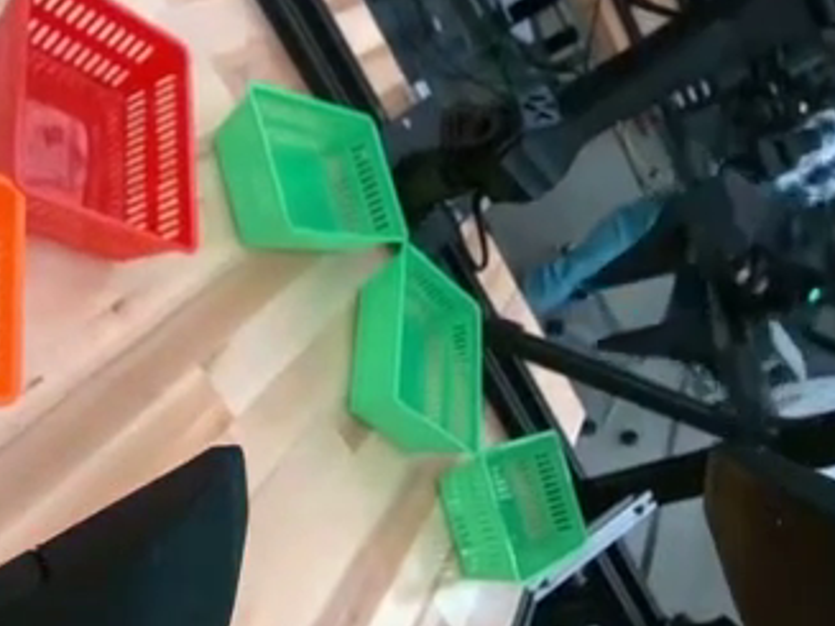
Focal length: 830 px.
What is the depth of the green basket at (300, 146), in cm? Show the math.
True size ≈ 12.5 cm
Opposite edges: (285, 90), (327, 248)
Apparent size = sqrt((327 - 285)^2 + (248 - 90)^2) = 163 px
Depth = focal length * true size / apparent size = 830 * 12.5 / 163 = 63.7 cm
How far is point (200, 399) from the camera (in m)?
0.531
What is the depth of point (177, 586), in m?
0.082
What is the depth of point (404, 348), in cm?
73.8
